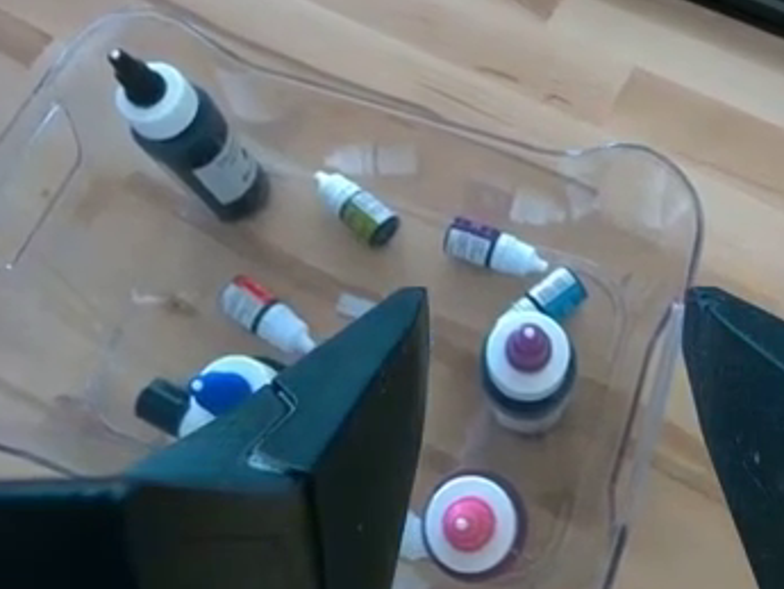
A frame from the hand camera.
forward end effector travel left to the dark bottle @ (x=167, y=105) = 0.19 meters
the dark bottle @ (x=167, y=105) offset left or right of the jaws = left: 0.14 meters
